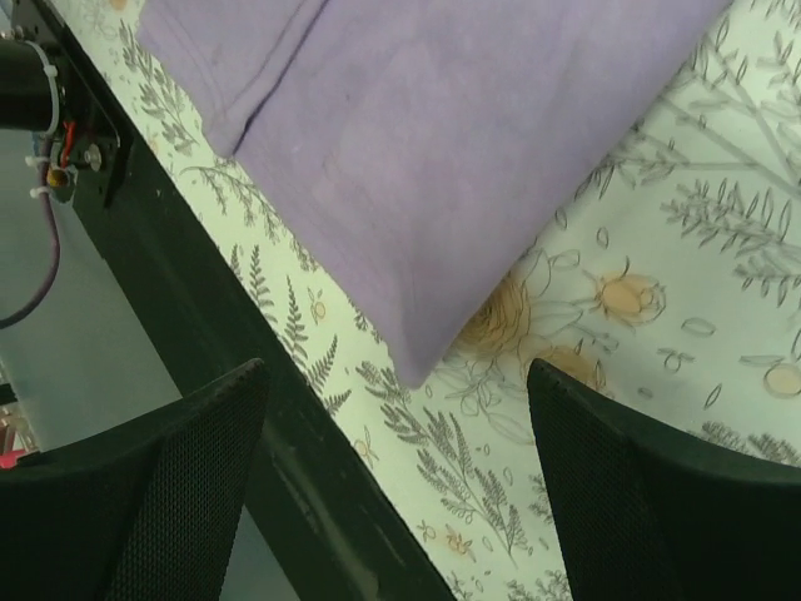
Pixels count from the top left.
How far the fingers are from the purple cloth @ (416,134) in millimetres?
Answer:
About 100 millimetres.
